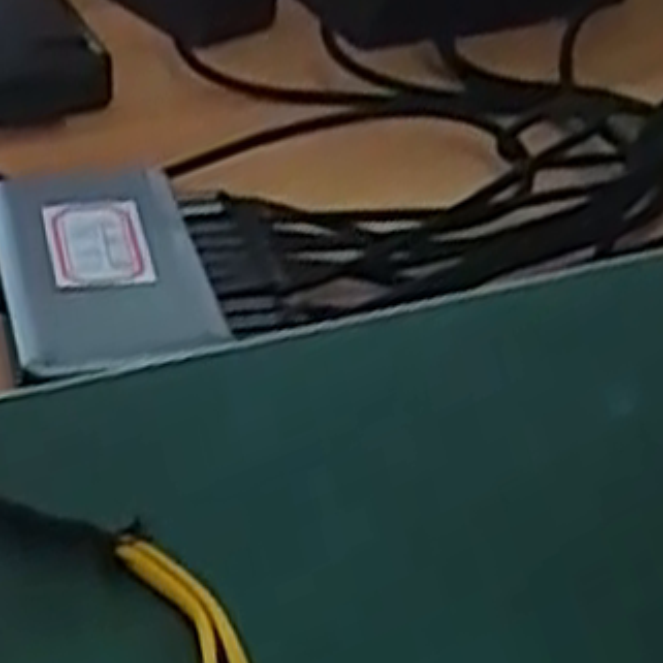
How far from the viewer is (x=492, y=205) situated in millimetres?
645

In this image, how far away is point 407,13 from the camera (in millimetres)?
800

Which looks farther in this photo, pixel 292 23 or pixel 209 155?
pixel 292 23

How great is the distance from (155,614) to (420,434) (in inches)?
4.29

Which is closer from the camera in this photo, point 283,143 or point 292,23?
point 283,143

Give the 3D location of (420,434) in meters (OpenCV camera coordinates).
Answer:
(0.027, 0.031, 0.502)

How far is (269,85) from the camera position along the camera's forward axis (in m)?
0.746

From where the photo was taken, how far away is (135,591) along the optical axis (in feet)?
1.443

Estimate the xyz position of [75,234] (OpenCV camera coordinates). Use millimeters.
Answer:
(-90, -34, 581)

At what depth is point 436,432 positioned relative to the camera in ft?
1.648

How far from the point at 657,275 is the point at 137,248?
0.603 ft

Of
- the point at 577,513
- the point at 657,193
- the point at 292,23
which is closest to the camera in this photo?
the point at 577,513

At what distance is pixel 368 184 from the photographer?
0.689m

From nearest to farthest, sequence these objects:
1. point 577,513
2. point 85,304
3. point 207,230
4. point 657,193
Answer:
point 577,513 < point 85,304 < point 207,230 < point 657,193

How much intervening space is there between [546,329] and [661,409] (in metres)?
0.051

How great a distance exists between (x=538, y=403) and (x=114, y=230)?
0.167 metres

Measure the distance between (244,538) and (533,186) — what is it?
0.256m

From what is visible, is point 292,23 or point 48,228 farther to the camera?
point 292,23

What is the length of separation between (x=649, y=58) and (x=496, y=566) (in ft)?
1.299

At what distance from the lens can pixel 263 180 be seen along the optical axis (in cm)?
68.6

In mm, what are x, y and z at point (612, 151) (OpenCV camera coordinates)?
(114, -73, 685)

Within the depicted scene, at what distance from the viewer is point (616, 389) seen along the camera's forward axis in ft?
1.735

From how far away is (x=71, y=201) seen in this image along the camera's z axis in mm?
603
